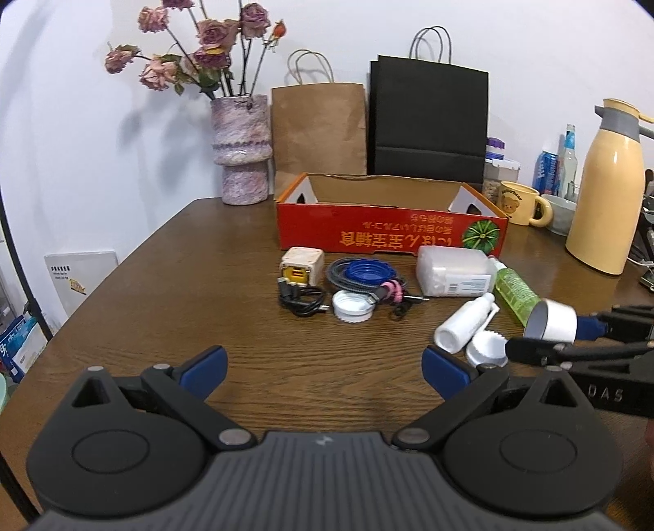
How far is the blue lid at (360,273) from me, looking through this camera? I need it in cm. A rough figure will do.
35 centimeters
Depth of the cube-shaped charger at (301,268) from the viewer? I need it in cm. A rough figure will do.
34 centimeters
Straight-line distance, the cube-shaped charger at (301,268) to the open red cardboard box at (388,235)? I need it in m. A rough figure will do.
0.14 meters
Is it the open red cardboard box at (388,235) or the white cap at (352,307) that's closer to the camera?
the white cap
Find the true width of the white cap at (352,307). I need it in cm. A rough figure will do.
4 centimeters
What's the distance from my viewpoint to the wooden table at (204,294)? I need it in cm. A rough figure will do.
34 centimeters
